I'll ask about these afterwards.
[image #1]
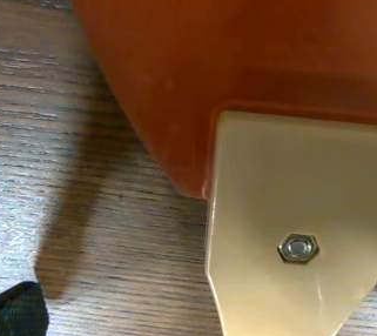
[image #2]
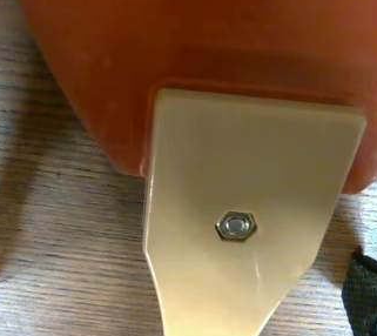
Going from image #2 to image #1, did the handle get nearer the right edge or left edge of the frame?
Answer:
Right edge
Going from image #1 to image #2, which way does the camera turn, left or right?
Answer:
Right
